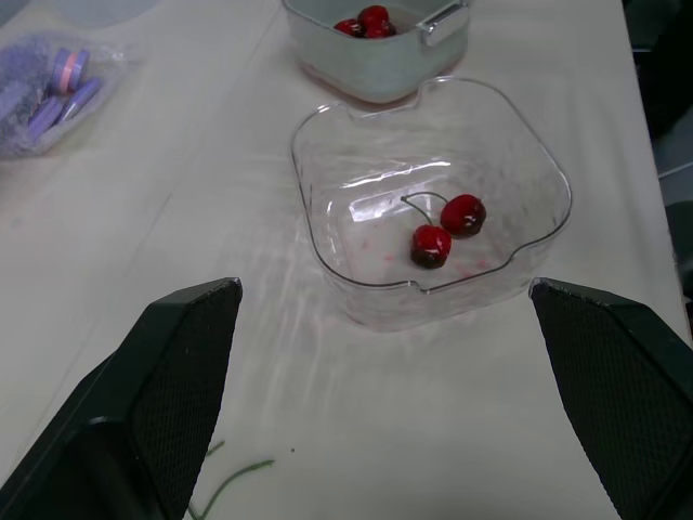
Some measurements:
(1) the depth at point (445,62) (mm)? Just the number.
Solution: 404
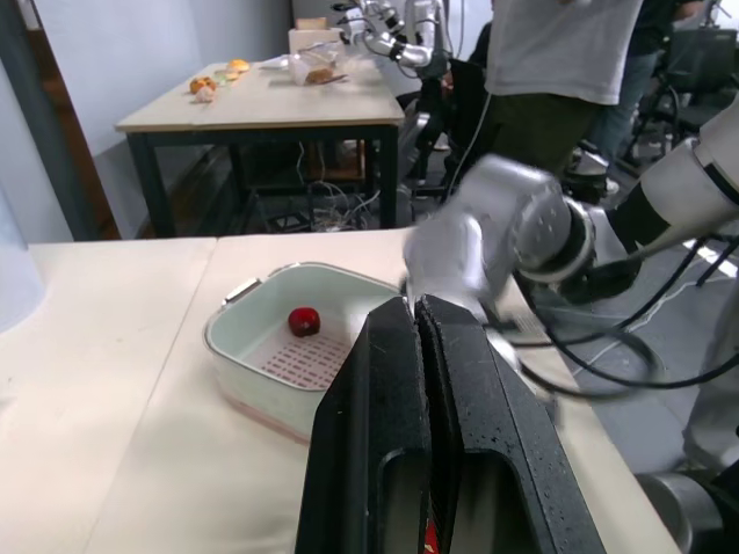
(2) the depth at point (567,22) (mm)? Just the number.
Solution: 969
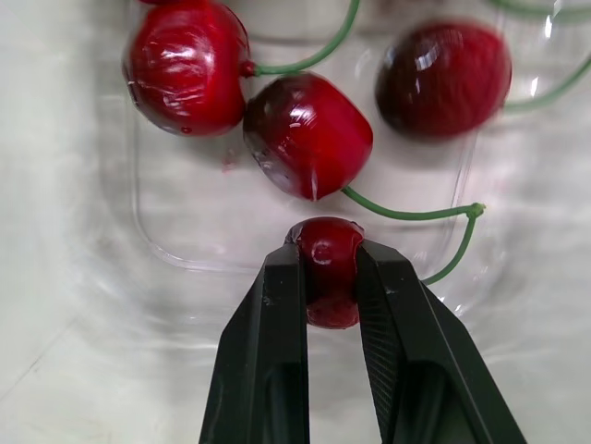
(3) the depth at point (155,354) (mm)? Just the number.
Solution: 125
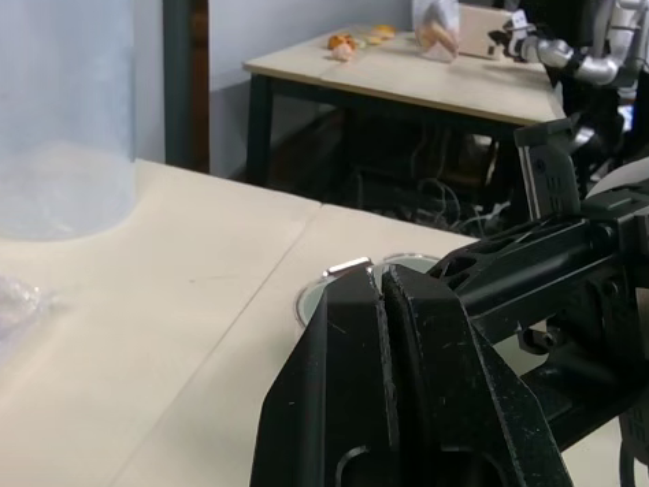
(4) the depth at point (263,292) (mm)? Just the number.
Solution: 498
